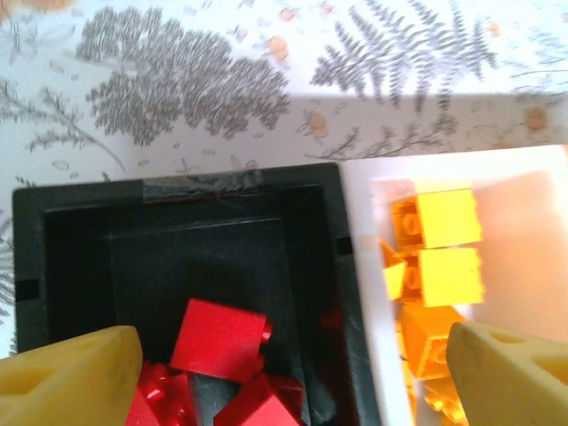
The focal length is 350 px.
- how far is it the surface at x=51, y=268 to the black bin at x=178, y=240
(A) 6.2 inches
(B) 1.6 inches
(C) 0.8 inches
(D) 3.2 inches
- D
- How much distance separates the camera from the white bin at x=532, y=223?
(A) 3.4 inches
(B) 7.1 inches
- B
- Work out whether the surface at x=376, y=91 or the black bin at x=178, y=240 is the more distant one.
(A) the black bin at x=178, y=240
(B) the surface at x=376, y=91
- B
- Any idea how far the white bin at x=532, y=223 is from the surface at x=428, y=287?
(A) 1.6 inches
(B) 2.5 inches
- B
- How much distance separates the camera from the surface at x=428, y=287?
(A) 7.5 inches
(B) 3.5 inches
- A
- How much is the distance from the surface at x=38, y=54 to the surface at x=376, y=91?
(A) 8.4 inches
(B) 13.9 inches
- A
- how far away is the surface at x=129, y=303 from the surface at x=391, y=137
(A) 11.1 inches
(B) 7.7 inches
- B
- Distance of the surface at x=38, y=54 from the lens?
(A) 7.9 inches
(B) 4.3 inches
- A
